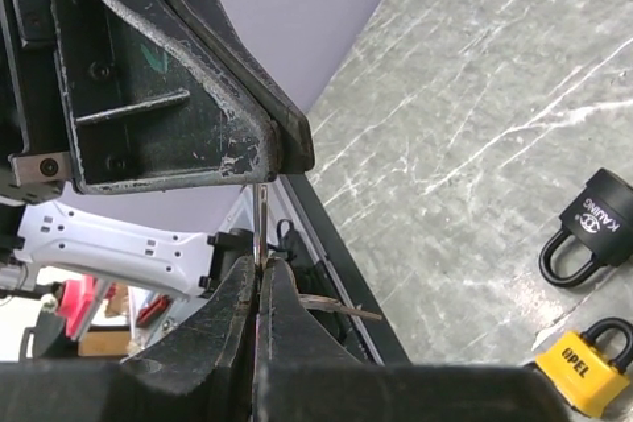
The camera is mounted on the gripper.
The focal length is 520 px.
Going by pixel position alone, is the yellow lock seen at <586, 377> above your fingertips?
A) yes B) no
B)
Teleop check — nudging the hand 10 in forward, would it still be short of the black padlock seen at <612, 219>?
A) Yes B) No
B)
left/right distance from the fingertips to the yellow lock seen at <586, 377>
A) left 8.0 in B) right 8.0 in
B)
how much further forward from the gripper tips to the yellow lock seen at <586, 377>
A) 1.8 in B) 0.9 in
A)
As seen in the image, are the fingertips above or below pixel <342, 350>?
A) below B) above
B)
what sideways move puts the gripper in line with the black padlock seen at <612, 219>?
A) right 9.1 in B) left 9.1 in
A)
